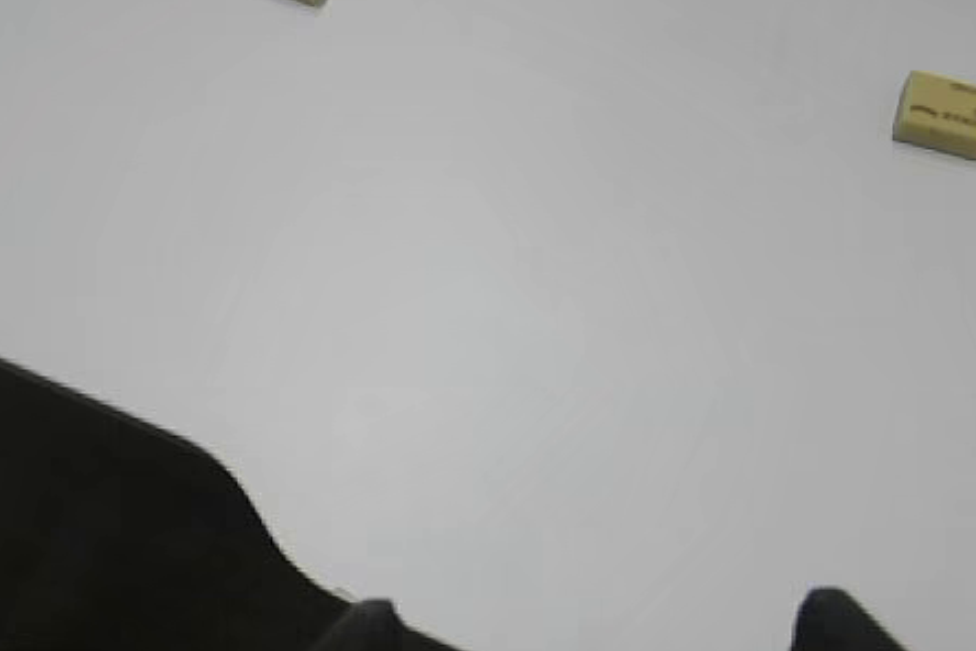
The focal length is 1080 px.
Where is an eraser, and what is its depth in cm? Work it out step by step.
Location: (944, 113)
Opposite edges: (939, 151), (956, 82)
Span in the image = √((956 - 939)² + (151 - 82)²) = 71 px
Physical span ≈ 2.3 cm
Distance from the camera = focal length · physical span / span in the image = 1080 · 2.3 / 71 = 35.0 cm
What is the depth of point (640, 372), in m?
0.34
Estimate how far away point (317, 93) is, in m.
0.36
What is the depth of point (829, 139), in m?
0.37
